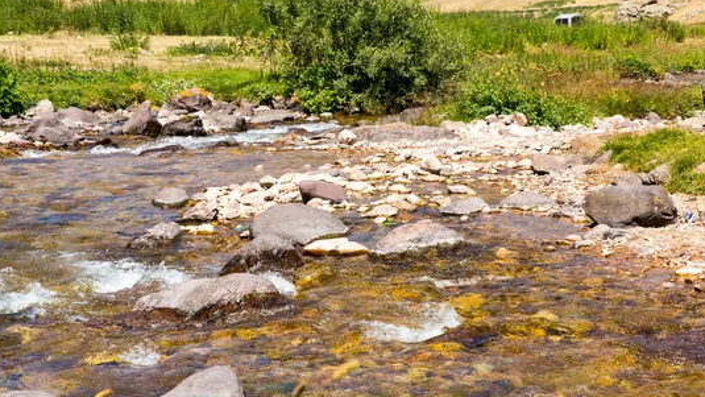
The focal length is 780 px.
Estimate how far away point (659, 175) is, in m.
10.281
